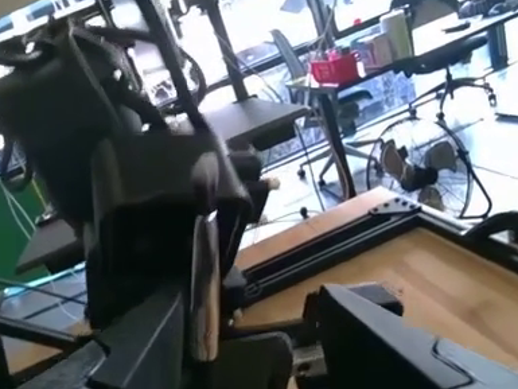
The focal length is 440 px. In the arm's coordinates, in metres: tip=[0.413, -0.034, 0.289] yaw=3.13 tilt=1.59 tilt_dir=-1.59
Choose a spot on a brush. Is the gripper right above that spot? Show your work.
Brush: pixel (203, 295)
Spot straight below the gripper: below the image
Gap right in the image: about -0.013 m
Gap up in the image: about 0.005 m
Image right, in the arm's axes = (cos(yaw), sin(yaw)) = (cos(3.13), sin(3.13)) = (-1.000, 0.012)
Image up, in the arm's axes = (-sin(yaw), cos(yaw)) = (-0.012, -1.000)
Move = gap right * image right + gap up * image up = -0.013 * (-1.000, 0.012) + 0.005 * (-0.012, -1.000) = (0.013, -0.005) m
New position = tip + move = (0.413, -0.034) + (0.013, -0.005) = (0.426, -0.039) m
Distance to move = sqrt(0.013^2 + (-0.005)^2) = 0.014 m
Lined up (within 0.02 m)? 0.014 < 0.02, so yes
